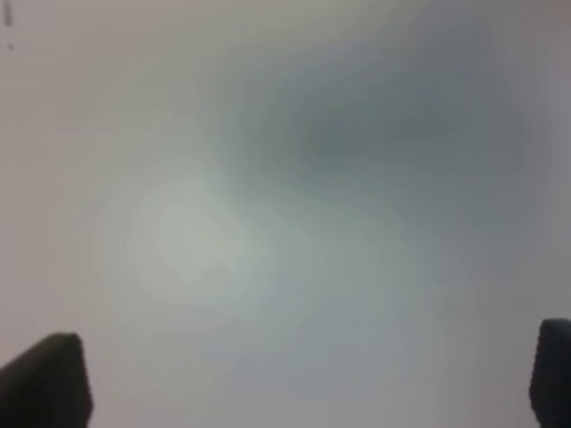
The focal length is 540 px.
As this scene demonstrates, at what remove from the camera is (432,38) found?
28.2 centimetres

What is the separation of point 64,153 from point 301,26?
14.2cm

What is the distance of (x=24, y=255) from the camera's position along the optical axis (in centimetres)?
30.1

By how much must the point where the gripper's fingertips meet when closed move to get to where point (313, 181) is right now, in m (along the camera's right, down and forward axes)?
(0.012, -0.048, 0.174)

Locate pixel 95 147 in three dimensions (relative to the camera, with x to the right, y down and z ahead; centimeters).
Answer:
(-10.2, -3.6, 29.2)

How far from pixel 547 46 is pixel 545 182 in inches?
2.76

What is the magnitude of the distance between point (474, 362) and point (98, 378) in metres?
0.213

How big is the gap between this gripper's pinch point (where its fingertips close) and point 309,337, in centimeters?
19.2

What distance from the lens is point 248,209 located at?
29.6 centimetres

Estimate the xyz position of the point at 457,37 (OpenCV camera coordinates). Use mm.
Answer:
(87, -92, 282)

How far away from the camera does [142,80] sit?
0.287 metres

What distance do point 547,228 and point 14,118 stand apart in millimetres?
291

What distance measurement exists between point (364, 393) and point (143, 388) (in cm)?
12.6

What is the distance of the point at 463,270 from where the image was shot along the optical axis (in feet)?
0.988

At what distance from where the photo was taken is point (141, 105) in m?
0.288

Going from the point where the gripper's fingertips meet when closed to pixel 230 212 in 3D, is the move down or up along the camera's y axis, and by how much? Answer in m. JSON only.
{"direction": "up", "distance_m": 0.031}

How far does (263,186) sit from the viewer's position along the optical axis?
29.4 centimetres

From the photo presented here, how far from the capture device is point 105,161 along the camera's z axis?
0.961 ft

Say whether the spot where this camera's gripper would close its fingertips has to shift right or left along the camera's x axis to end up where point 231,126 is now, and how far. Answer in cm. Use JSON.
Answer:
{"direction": "left", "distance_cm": 3.2}

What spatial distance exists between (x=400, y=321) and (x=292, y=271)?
0.220ft

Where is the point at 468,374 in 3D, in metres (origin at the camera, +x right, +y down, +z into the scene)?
(0.103, 0.091, 0.311)

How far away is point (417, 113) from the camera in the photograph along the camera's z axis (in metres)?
0.288
